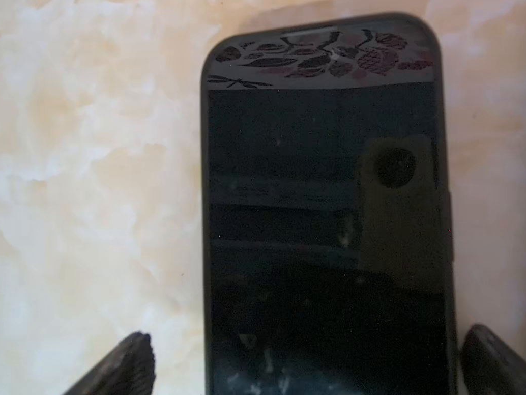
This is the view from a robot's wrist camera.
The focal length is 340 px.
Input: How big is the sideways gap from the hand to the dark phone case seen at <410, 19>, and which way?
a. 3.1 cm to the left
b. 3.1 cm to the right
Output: b
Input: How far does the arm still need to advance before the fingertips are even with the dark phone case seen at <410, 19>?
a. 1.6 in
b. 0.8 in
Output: a
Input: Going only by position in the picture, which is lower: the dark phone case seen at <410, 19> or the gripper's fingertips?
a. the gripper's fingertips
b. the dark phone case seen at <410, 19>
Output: a
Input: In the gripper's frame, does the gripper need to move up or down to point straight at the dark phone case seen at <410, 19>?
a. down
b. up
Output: b
